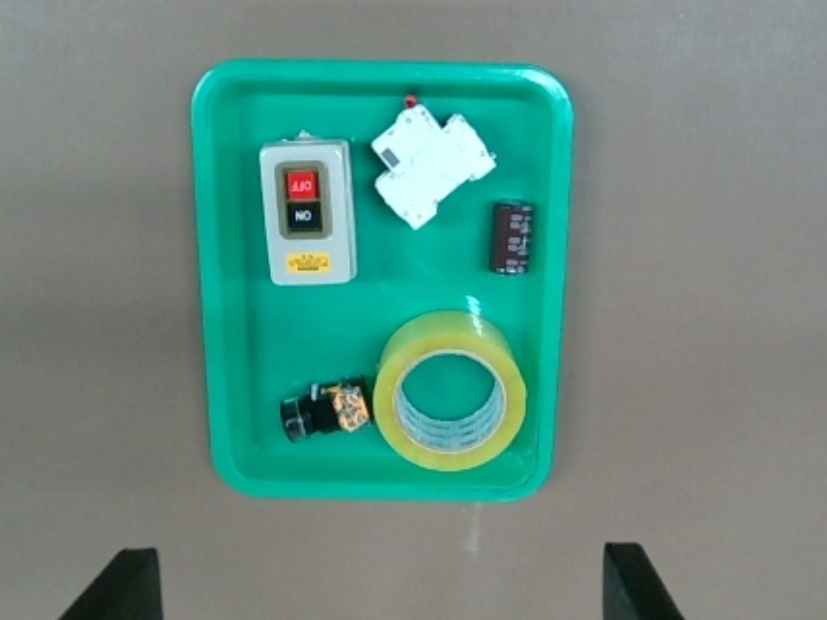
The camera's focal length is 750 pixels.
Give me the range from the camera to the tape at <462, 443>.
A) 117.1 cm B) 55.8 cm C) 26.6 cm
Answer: B) 55.8 cm
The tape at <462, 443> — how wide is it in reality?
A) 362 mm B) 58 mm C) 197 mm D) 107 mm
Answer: D) 107 mm
